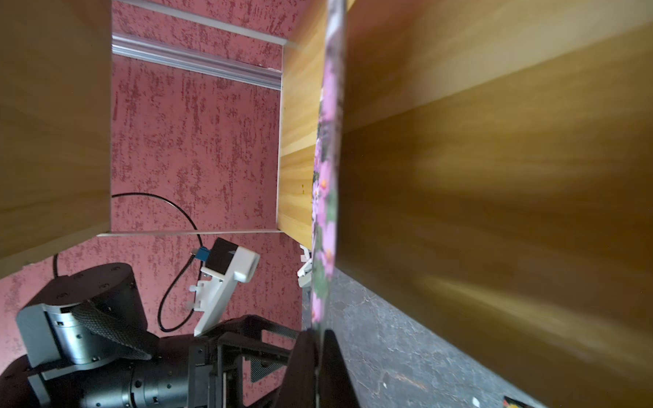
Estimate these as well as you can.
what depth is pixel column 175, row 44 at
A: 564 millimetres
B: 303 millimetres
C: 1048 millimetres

A

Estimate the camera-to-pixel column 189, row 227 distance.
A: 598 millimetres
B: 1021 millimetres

A

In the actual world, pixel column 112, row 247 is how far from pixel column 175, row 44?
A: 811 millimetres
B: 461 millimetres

B

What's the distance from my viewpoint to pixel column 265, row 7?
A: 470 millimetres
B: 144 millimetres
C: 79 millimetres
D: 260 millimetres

A

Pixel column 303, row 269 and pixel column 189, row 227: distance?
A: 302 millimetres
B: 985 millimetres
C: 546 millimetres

A

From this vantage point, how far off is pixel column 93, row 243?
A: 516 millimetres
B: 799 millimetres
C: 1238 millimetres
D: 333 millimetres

A

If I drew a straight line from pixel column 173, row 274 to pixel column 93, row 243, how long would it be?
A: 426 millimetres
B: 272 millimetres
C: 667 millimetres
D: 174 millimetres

D

